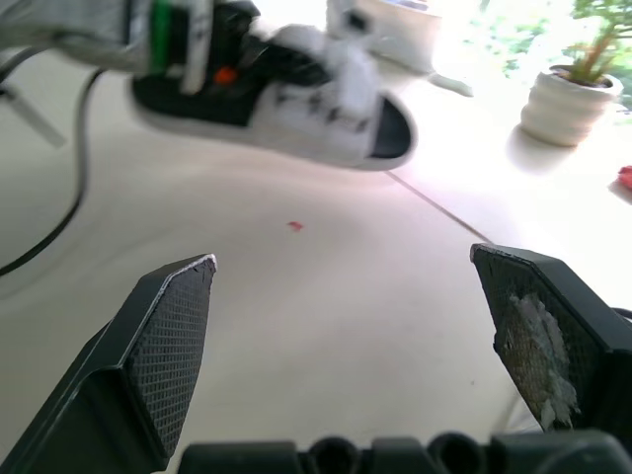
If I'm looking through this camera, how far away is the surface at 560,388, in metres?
Roughly 0.066 metres.

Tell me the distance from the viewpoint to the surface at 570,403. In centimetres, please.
Depth: 6.4 centimetres.

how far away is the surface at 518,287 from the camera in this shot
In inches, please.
About 3.1 inches from the camera.

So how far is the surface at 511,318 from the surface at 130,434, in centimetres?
7.6 centimetres

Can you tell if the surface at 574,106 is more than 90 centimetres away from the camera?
no

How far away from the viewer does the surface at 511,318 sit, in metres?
Approximately 0.082 metres.

